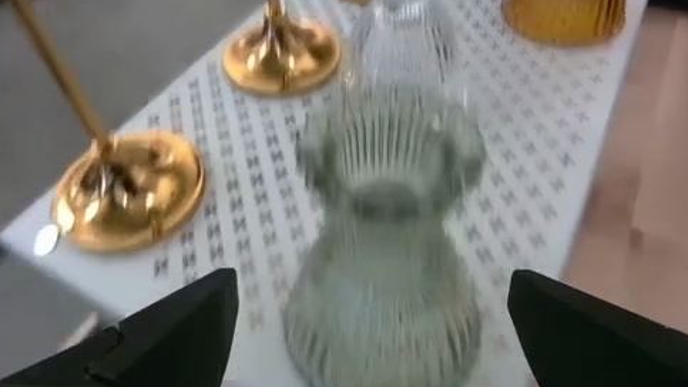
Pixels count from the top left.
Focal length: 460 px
Depth estimate for the spot at pixel x=141, y=7, please. Use mm. Answer in a sentence. -> I'd say 2259 mm.
Need the farther of the spot at pixel x=232, y=367 and the spot at pixel x=29, y=219 from the camera. Answer in a sentence. -> I think the spot at pixel x=29, y=219.
Estimate depth: the spot at pixel x=40, y=222. Use mm. Answer in a sentence. -> It's about 194 mm away.
How far from the spot at pixel x=131, y=187 is the spot at pixel x=418, y=41 (mm)? Answer in a sentence. -> I'd say 136 mm.
i need the depth for the spot at pixel x=264, y=131
Use mm. Answer in a sentence. -> It's 229 mm away.
Taking depth into account, what's the distance between the spot at pixel x=141, y=7 and the spot at pixel x=264, y=131 (mm)? Tell me briefly. -> Best guess: 2410 mm.
